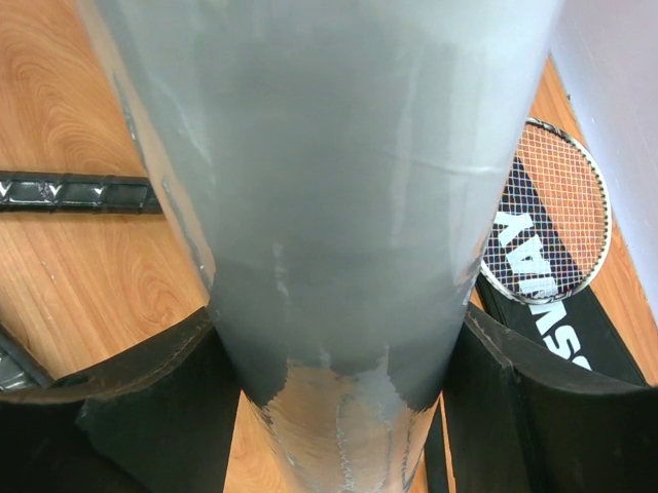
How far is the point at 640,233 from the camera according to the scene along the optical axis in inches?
22.66

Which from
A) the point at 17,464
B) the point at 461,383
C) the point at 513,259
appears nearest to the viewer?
the point at 17,464

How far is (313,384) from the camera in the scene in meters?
0.092

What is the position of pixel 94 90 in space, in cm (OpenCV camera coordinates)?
(-16.0, -10.6, 30.1)

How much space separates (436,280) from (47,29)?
1.090 ft

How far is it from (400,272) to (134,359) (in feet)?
0.182

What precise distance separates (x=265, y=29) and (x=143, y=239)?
0.287m

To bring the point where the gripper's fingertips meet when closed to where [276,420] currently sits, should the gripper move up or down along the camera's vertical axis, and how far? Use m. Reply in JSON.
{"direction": "down", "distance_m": 0.028}

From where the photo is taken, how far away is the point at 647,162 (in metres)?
0.533

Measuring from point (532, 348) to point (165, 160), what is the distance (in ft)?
0.257

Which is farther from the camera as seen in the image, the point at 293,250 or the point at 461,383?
the point at 461,383

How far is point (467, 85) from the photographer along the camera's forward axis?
5.2 cm

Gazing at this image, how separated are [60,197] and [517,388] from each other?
0.906ft

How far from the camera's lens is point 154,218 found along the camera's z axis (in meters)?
0.310

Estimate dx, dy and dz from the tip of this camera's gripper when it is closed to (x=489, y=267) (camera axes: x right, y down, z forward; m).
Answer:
(0.165, 0.004, 0.293)

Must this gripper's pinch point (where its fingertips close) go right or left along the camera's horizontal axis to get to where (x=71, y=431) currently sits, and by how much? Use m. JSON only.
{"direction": "left", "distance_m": 0.029}

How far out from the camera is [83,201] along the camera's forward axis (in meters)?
0.270

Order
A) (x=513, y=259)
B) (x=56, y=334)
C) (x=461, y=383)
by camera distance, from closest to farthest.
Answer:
(x=461, y=383), (x=56, y=334), (x=513, y=259)

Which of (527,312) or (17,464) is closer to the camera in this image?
(17,464)

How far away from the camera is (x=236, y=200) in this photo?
0.061 m

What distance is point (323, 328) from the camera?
78mm

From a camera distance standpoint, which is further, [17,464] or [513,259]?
[513,259]

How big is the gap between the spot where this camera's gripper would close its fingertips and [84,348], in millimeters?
208

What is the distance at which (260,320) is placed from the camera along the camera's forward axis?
0.081 m

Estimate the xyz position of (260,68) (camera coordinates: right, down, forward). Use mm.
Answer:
(-7, -19, 48)

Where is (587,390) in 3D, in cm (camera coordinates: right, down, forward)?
(3.6, 2.0, 6.0)
